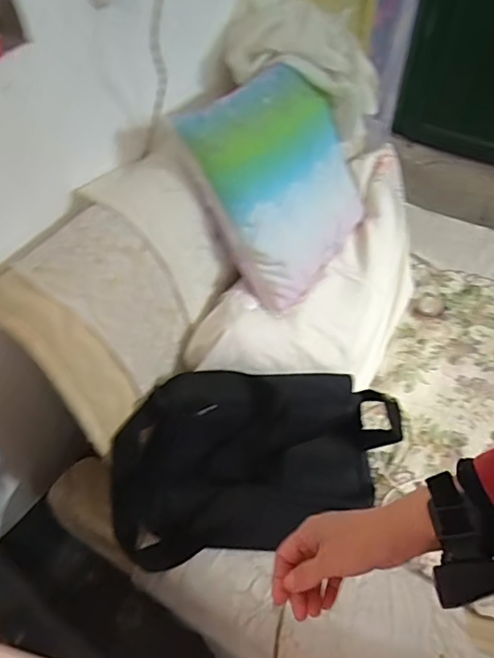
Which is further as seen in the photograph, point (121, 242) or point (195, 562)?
point (195, 562)

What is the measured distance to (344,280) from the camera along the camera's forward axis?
3.220ft

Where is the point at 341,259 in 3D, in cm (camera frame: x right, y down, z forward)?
(18.2, -13.4, 97.6)

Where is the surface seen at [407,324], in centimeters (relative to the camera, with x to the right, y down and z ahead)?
(37.6, -1.0, 118.6)

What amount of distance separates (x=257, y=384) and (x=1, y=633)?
0.461 metres

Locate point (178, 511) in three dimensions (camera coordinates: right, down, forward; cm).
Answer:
(-11.3, 29.9, 83.0)

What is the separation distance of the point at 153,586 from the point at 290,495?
10.64 inches

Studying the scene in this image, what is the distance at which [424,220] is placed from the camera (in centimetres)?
125.8

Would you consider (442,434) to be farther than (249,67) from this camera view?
Yes

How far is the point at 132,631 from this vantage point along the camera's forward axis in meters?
1.173

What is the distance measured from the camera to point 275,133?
0.815 m

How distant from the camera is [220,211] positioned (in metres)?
0.828

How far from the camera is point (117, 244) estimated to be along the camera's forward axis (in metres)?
0.724

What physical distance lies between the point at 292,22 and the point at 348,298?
0.494 metres

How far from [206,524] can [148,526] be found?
9.4 centimetres

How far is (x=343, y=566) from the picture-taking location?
17.43 inches

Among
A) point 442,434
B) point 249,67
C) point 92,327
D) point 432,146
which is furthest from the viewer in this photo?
point 432,146

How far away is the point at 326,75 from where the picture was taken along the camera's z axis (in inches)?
35.33

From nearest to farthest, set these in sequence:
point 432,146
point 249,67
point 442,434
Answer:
point 249,67, point 442,434, point 432,146

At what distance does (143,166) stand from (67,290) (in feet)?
0.848

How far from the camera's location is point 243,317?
2.731 ft

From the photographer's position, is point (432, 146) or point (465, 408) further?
point (432, 146)

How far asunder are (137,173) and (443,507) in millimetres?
645
